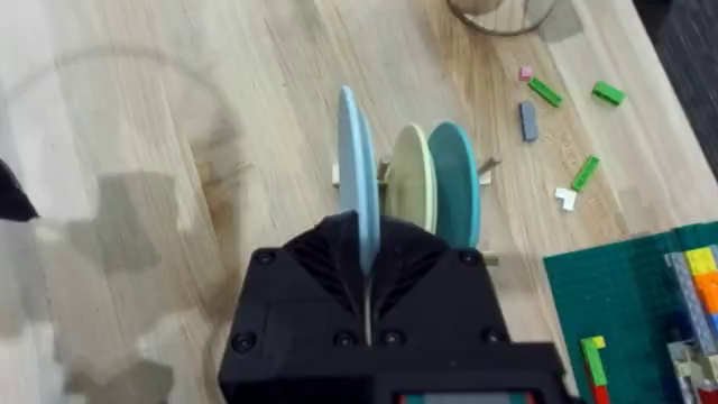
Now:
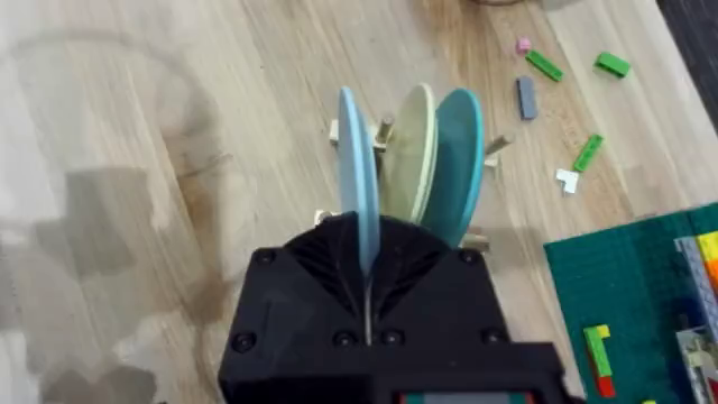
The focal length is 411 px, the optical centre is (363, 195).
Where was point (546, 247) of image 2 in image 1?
[546, 260]
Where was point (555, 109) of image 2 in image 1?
[555, 132]
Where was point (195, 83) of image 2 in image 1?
[223, 98]
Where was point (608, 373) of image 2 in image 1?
[604, 382]
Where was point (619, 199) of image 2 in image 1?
[615, 217]
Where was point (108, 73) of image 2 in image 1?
[143, 87]
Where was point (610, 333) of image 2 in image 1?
[606, 344]
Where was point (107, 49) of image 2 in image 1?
[143, 65]
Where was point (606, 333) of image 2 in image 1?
[601, 344]
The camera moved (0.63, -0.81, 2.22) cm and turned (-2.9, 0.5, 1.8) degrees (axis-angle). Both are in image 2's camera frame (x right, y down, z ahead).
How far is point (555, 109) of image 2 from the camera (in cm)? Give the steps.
Same point in image 1: (555, 132)
Lens distortion: small
Without the rotation = (555, 132) rotated by (2.9, -0.5, -1.8) degrees = (550, 105)
Parallax in x = 550 - 555 = -5 px, too small to triangulate
Estimated depth ≈ 32.2 cm
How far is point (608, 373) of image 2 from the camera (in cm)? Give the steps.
Same point in image 1: (604, 382)
Lens distortion: small
Without the rotation = (604, 382) rotated by (2.9, -0.5, -1.8) degrees = (600, 349)
Parallax in y = 349 - 373 = -24 px
Pixels from centre = 349 - 195 = 154 px
Depth = (focal length × move down - pixels from centre × move ahead) / parallax = (411 × (-0.81) - 154 × 2.22) / (-24) = (-332.91 - 341.88) / (-24) = -674.79 / (-24) = 28.1 cm
